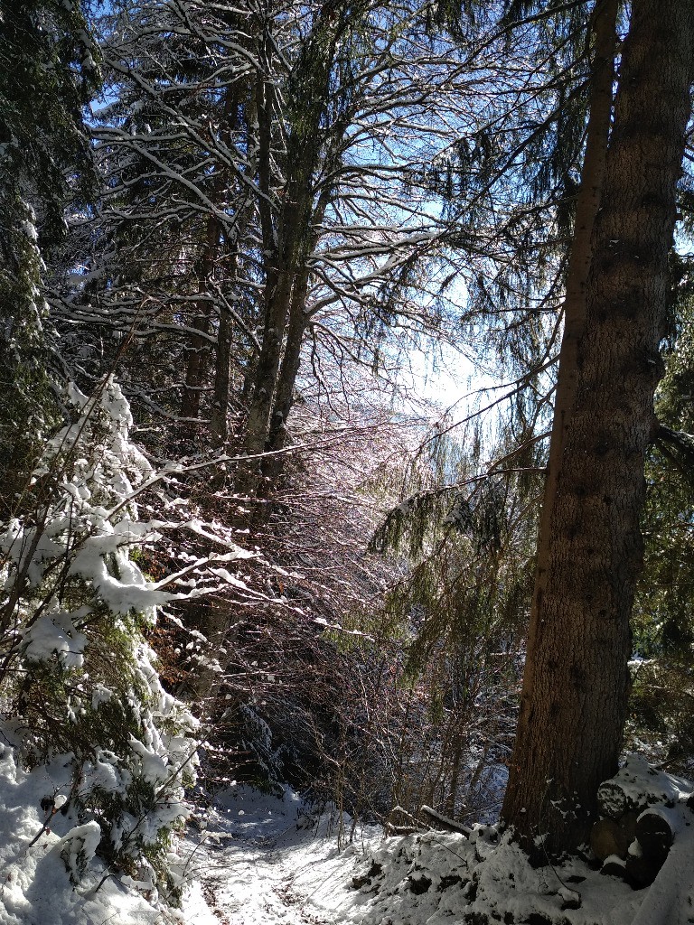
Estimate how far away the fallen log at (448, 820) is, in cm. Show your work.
Edges: (420, 807), (471, 834)
Real size: about 39.3 cm
Size in pixels = sqrt((471 - 420)^2 + (834 - 807)^2) = 58 px
Focal length: about 610 px
Distance = focal length * real size / size in pixels = 610 * 39.3 / 58 = 413.3 cm
